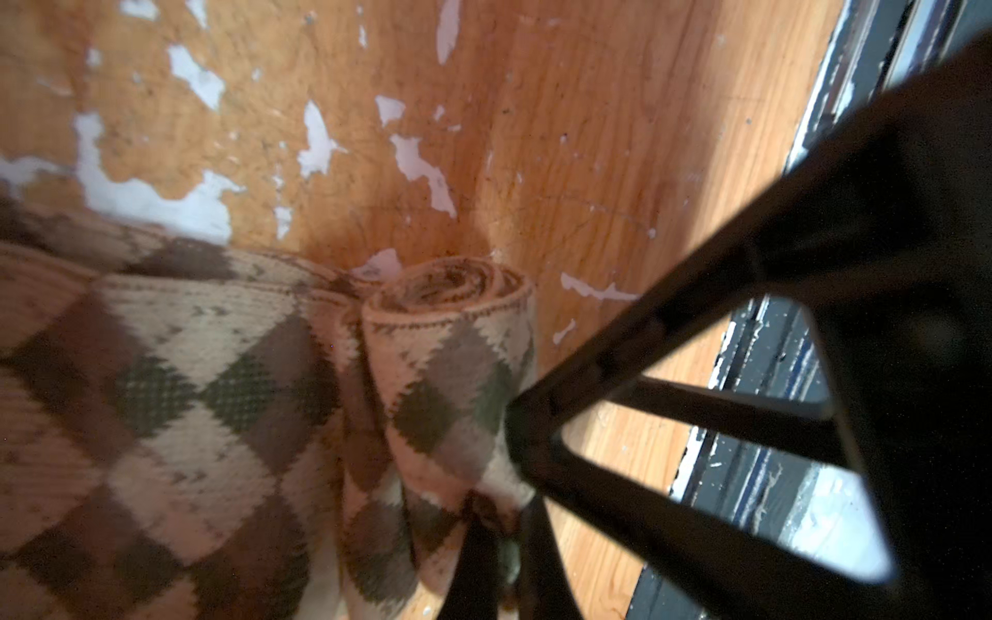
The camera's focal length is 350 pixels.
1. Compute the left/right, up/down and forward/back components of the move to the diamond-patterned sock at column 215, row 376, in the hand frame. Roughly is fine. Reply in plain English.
Approximately 2 inches to the left, 2 inches up and 0 inches back.
